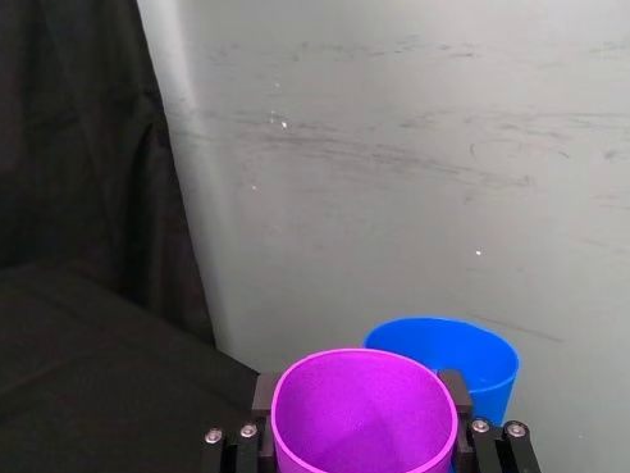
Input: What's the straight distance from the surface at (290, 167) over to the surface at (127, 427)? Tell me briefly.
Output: Around 46.6 cm.
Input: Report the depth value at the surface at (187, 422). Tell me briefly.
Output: Around 44.0 cm.
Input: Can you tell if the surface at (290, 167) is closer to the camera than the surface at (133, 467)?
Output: no
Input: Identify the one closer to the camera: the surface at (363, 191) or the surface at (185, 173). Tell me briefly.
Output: The surface at (363, 191) is closer to the camera.
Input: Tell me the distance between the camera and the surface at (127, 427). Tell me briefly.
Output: About 43.8 cm from the camera.
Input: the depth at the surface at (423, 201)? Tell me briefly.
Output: 65.2 cm.
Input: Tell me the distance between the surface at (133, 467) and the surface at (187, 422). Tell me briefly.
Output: approx 5.7 cm
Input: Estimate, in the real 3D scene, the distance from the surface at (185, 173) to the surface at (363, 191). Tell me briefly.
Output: ~43.1 cm
